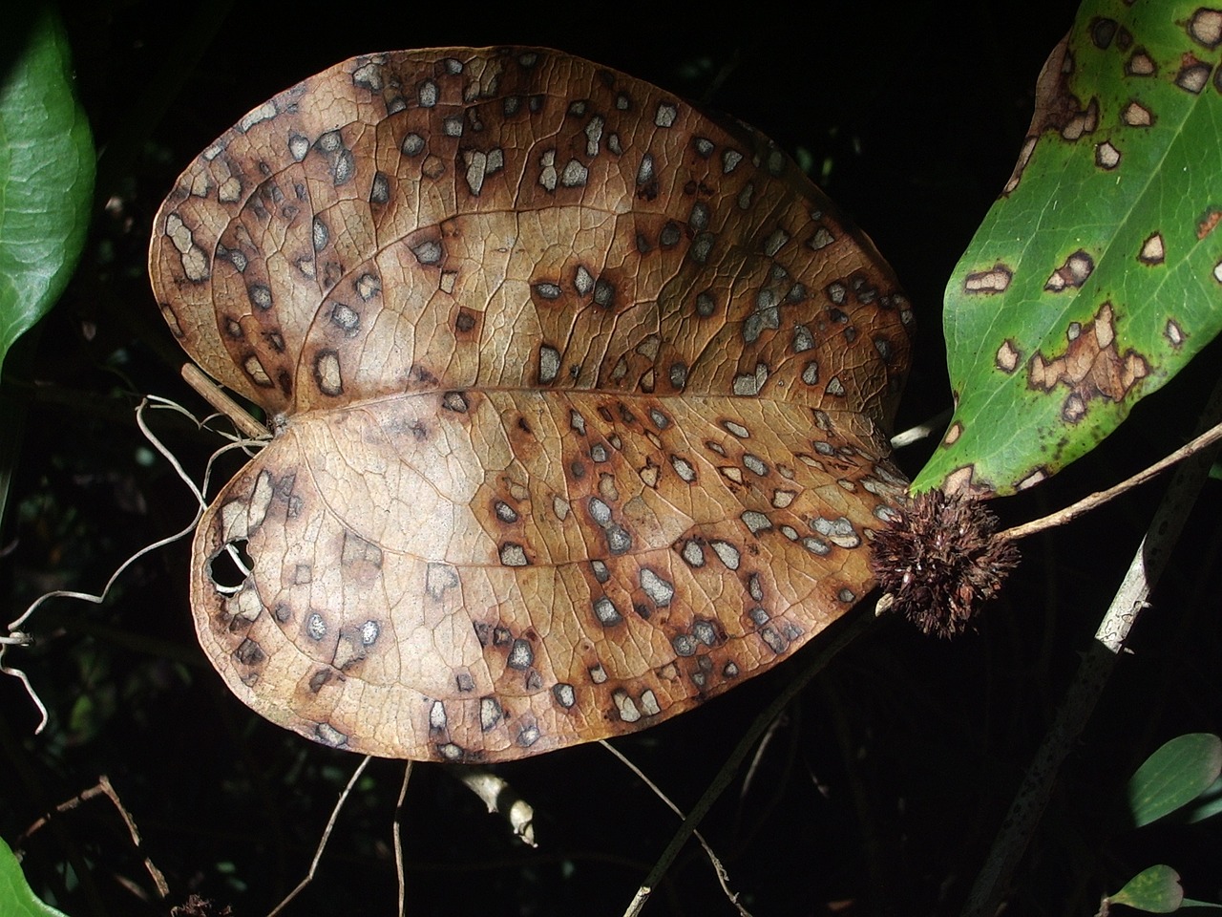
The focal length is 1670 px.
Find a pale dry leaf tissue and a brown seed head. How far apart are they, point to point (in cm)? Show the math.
Pale dry leaf tissue: pixel (522, 402), depth ≈ 20.0 cm
Brown seed head: pixel (941, 562), depth ≈ 18.8 cm
Difference in the image plane ≈ 5.1 cm
Depth difference = 20.0 − 18.8 = 1.2 cm
Total distance = √(difference in the image plane² + depth difference²) = √(5.1² + 1.2²) = 5.2 cm
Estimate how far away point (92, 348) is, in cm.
25.2
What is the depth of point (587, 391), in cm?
20.3
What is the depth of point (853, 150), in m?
0.25
